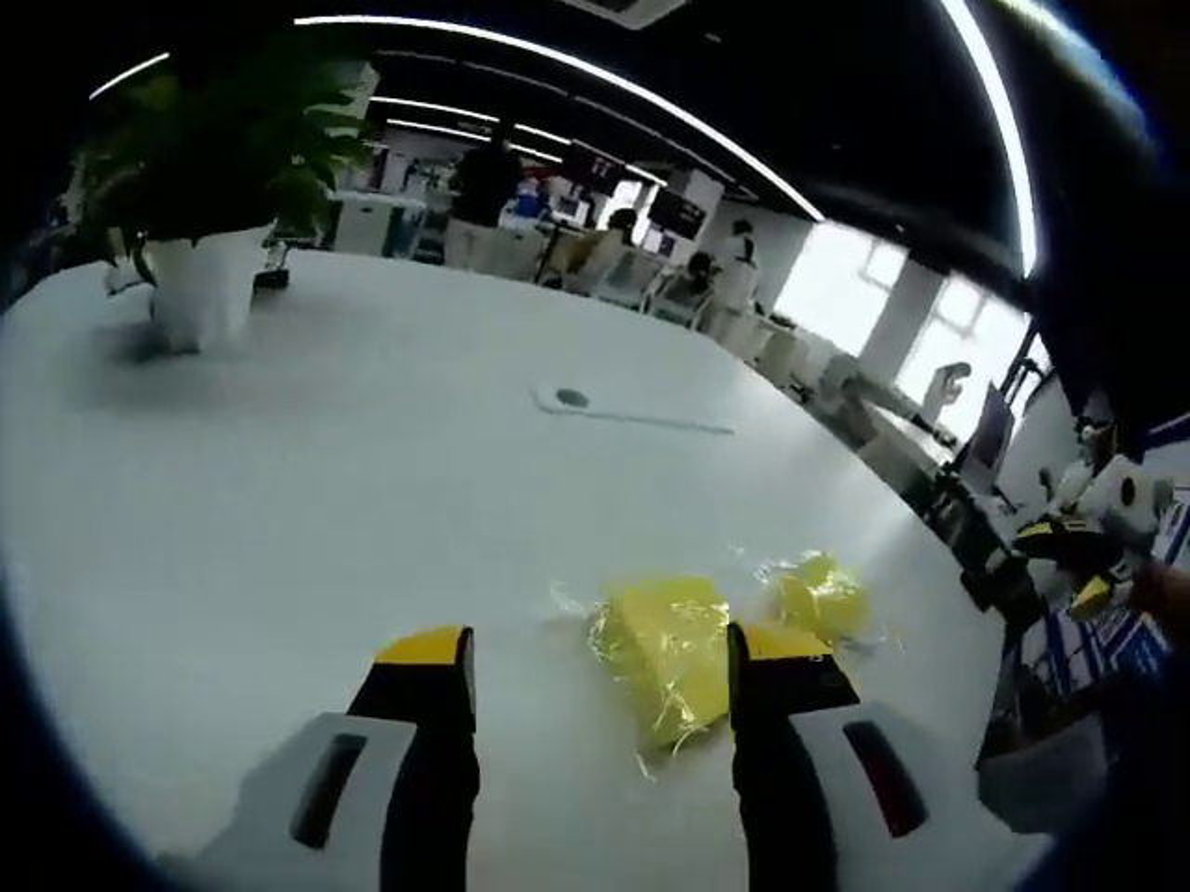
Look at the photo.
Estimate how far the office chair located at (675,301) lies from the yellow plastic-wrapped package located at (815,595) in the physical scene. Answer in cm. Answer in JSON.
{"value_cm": 321}

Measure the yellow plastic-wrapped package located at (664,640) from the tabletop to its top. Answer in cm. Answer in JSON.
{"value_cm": 4}

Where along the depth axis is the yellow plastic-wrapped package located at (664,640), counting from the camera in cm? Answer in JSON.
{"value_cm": 18}

